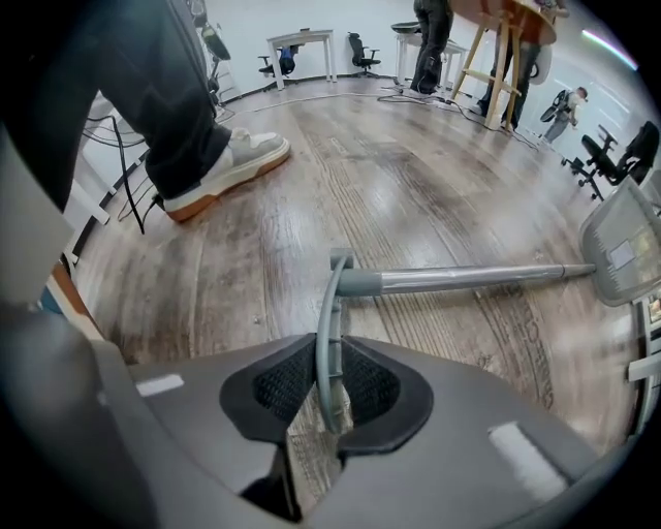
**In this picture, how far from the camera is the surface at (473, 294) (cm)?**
Estimated at 84.0 cm.

